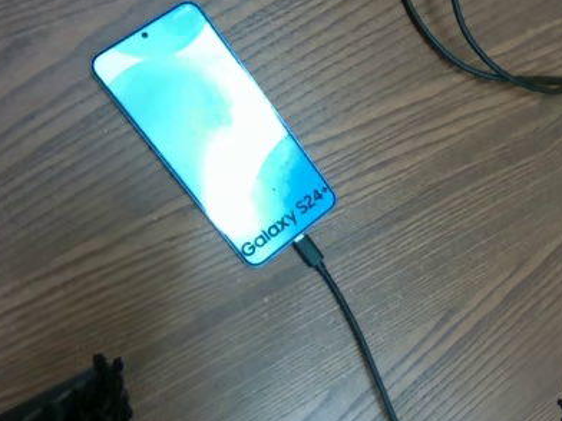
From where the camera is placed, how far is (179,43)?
0.966ft

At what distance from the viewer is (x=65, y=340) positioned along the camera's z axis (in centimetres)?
29.5

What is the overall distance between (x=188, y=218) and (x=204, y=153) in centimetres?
4.2

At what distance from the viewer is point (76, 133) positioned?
29.4 cm

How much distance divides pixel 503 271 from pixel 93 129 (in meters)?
0.307

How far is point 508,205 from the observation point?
1.148 feet

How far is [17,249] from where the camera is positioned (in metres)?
0.289

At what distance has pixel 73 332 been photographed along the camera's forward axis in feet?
0.969

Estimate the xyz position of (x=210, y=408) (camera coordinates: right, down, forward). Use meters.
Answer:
(-0.046, 0.130, 0.311)

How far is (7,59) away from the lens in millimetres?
287

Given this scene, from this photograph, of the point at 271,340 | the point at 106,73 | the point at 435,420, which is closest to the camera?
the point at 106,73

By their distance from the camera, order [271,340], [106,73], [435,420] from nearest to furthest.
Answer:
[106,73] → [271,340] → [435,420]

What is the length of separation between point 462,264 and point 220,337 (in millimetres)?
186

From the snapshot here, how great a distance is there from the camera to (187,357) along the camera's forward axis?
0.308 meters

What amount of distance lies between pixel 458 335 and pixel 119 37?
310mm

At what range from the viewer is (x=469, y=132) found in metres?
0.342

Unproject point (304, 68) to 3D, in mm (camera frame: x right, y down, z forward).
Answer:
(17, -96, 318)

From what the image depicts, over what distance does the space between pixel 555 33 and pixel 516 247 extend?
0.179 metres

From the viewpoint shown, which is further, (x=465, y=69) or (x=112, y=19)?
(x=465, y=69)

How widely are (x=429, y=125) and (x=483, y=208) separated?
7.9 centimetres

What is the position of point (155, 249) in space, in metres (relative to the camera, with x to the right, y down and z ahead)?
(-0.076, 0.025, 0.303)

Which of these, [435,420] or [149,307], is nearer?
[149,307]

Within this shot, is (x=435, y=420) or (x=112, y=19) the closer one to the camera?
(x=112, y=19)
